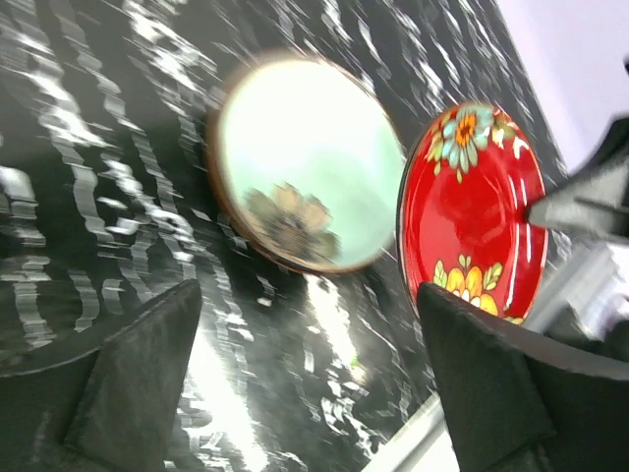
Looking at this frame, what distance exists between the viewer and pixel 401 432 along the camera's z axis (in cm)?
40.2

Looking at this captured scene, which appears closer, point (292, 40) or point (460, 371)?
point (460, 371)

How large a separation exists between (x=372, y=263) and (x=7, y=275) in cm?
31.7

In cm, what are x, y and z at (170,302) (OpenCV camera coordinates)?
(-4.3, 1.9, 11.4)

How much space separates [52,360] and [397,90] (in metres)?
0.493

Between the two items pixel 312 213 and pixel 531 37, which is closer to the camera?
pixel 312 213

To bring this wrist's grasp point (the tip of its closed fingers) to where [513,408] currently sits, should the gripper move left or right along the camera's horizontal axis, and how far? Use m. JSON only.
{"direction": "right", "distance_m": 0.042}

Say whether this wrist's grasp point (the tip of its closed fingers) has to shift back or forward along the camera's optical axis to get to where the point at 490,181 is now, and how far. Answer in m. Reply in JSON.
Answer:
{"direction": "forward", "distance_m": 0.108}

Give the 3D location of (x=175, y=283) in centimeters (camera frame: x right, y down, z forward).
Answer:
(-11.5, 3.6, 31.2)

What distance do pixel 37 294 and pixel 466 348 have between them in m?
0.284

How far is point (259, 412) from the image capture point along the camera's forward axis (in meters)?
0.329

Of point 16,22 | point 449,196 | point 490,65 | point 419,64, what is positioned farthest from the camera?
point 490,65

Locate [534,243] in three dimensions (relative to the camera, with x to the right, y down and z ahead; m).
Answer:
(0.156, 0.003, 0.272)

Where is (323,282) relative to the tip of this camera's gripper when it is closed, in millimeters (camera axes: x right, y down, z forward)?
(10, 24, 235)

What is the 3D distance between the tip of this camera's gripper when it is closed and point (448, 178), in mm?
129

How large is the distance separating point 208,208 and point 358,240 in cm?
14.1

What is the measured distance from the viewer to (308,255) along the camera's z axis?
0.332m

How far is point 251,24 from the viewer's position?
1.283 feet

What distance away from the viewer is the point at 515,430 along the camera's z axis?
0.252 feet

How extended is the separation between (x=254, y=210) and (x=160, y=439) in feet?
0.726

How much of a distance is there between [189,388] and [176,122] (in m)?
0.225

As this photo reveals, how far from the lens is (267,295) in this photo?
35.1 cm

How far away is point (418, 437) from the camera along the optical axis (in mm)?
412

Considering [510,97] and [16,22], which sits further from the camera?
[510,97]

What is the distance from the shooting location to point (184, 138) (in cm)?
33.6

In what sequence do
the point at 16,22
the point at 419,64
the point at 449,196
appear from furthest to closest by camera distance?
the point at 419,64 → the point at 16,22 → the point at 449,196

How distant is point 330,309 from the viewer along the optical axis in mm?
383
